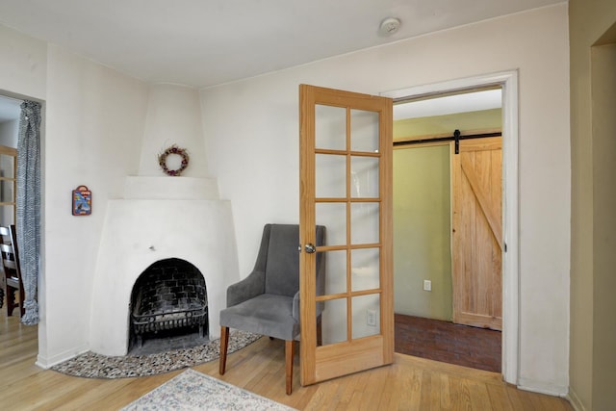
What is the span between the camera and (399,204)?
11.9 feet

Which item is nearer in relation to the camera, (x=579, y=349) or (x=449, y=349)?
(x=579, y=349)

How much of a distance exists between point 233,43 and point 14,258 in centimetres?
303

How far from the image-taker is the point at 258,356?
92.0 inches

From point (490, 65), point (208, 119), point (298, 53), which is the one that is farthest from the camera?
point (208, 119)

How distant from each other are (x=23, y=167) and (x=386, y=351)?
3.14 meters

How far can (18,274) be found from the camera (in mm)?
2840

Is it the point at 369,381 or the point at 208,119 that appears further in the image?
the point at 208,119

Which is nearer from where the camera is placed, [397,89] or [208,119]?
[397,89]

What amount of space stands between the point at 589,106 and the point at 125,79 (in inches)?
135

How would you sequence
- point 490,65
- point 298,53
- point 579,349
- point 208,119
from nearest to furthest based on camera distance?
point 579,349
point 490,65
point 298,53
point 208,119

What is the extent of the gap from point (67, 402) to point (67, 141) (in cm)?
184

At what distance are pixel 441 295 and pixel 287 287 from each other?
6.60 ft

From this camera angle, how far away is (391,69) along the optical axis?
2.21m

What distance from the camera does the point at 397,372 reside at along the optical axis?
6.86 feet

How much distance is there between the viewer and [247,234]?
2797mm

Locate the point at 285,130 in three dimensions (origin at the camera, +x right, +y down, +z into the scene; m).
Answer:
(-0.20, -0.68, 2.61)

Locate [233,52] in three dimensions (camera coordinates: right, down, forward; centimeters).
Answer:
(-60, -124, 234)

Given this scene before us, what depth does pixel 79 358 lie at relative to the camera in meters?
2.29

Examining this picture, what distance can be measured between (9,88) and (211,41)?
141cm

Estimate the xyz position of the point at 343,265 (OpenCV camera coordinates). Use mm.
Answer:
(265, 450, 2176)

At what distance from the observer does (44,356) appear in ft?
7.15

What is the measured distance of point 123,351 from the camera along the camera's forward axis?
234cm
